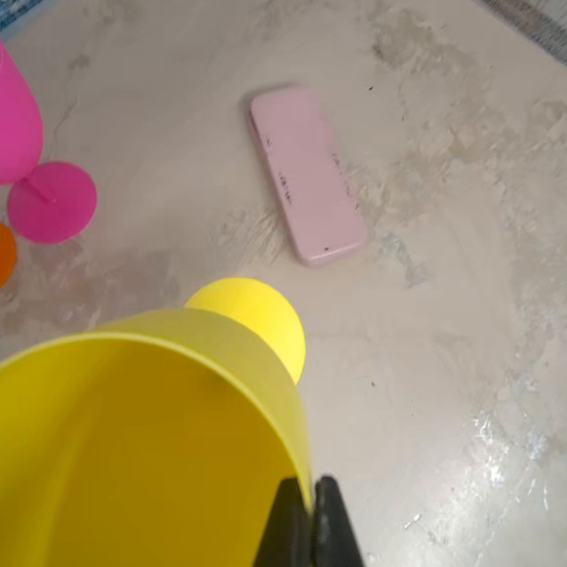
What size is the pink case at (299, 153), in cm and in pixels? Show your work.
Actual span ≈ 16.6 cm
Edge pixels: (276, 87), (337, 258)
Span in the image = √((337 − 276)² + (258 − 87)²) = 182 px
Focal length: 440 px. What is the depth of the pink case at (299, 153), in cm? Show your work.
Depth = focal length × actual span / span in the image = 440 × 16.6 / 182 = 40.1 cm
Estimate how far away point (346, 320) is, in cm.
39.4
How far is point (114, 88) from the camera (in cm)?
43.6
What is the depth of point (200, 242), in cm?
40.0
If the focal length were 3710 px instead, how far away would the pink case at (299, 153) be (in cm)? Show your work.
Depth = focal length × actual span / span in the image = 3710 × 16.6 / 182 = 338.4 cm
